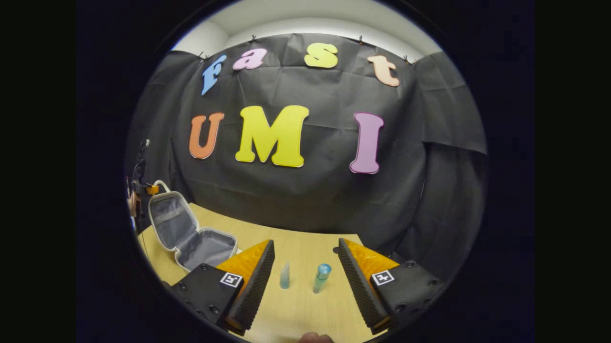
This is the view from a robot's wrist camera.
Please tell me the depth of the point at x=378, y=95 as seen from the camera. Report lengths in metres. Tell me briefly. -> The depth of the point at x=378, y=95 is 0.652 metres.
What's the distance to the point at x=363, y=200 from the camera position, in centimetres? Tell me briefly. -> The depth of the point at x=363, y=200 is 78.0 centimetres.
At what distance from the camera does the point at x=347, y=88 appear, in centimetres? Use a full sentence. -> Along the camera's viewing axis, the point at x=347, y=88 is 66.2 centimetres out.
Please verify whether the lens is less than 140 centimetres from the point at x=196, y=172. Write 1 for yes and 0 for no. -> 1
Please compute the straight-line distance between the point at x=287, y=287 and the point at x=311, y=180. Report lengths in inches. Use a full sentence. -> The vector from the point at x=287, y=287 to the point at x=311, y=180 has a length of 21.2 inches.
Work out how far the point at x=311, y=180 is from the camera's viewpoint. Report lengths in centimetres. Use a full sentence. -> The range from the camera to the point at x=311, y=180 is 74.9 centimetres.
